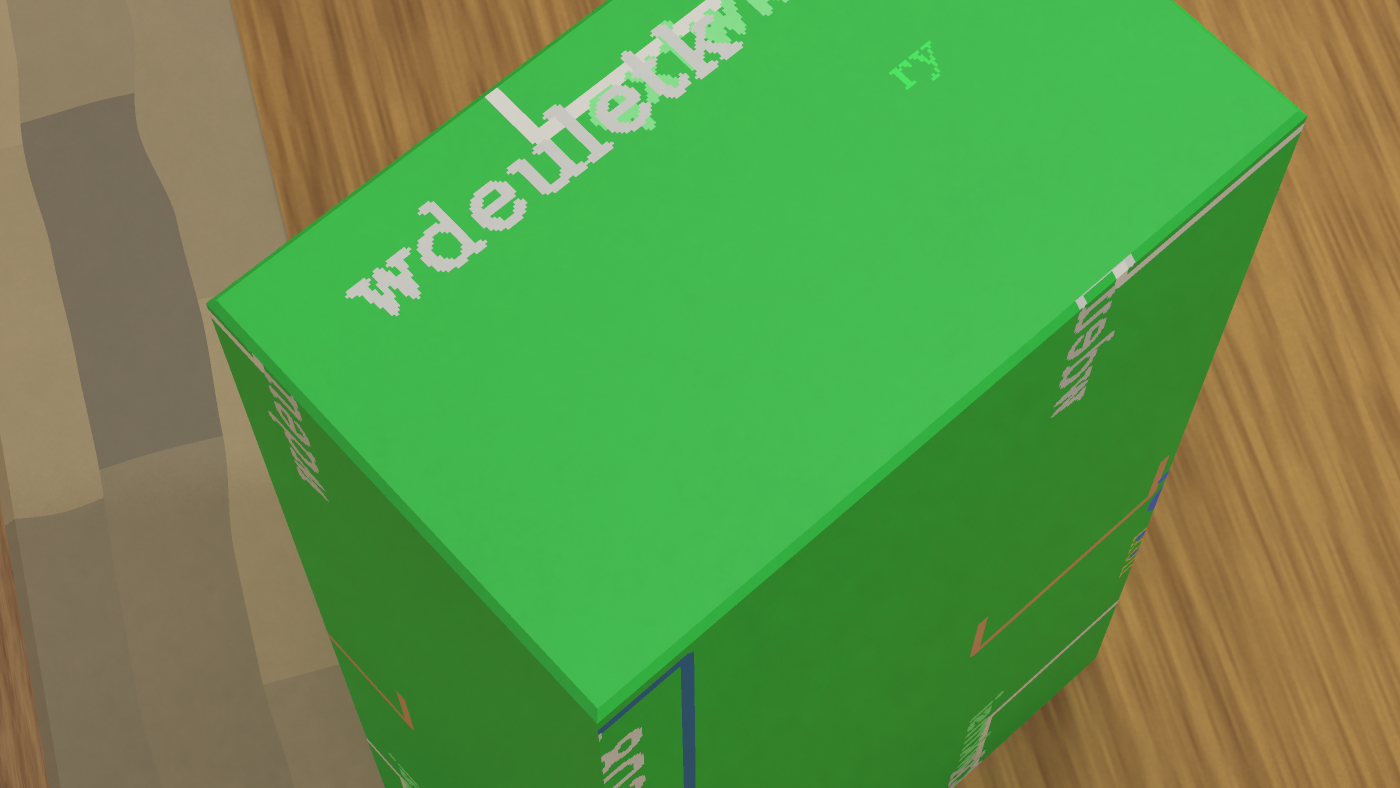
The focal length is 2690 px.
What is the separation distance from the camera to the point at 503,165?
10.30 inches

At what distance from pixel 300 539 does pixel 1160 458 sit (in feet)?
0.350

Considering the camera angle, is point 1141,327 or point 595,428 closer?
point 595,428

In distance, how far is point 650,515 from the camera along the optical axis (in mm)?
246

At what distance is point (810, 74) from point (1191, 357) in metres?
0.066

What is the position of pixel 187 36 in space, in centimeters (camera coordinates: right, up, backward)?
(-8.7, 6.1, -45.7)

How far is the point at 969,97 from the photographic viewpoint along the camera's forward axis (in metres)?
0.265

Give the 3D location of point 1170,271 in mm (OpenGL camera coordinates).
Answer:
(47, 12, -270)

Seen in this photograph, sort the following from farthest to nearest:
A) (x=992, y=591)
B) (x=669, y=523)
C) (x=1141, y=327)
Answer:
(x=992, y=591) → (x=1141, y=327) → (x=669, y=523)

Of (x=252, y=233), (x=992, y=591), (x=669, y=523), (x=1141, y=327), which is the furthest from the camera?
(x=252, y=233)

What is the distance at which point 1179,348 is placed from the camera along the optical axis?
0.977 ft

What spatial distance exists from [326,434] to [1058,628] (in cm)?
14.7

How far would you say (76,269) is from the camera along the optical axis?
438 mm

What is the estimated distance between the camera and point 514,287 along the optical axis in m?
0.256

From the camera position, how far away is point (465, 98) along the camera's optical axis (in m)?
0.451

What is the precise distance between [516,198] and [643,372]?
0.022 meters

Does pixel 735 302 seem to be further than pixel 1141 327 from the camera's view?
No

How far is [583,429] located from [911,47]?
0.052 m

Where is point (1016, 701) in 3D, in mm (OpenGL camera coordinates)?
(45, -44, -386)

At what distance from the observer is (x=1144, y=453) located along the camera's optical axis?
32.5 cm

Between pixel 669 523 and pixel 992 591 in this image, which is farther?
pixel 992 591

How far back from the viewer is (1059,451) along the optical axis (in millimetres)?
292

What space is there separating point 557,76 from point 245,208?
0.187 meters
